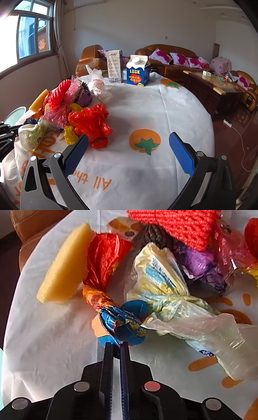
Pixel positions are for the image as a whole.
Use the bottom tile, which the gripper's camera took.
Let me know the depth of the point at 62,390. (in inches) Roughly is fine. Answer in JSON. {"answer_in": 3}
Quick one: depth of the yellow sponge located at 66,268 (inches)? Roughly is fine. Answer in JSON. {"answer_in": 7}
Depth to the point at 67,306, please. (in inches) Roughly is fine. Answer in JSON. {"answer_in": 8}
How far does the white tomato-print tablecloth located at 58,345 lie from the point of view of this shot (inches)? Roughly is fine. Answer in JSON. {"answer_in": 6}
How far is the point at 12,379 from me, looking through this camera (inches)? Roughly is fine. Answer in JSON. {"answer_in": 5}
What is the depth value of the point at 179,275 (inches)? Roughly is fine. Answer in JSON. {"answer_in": 6}
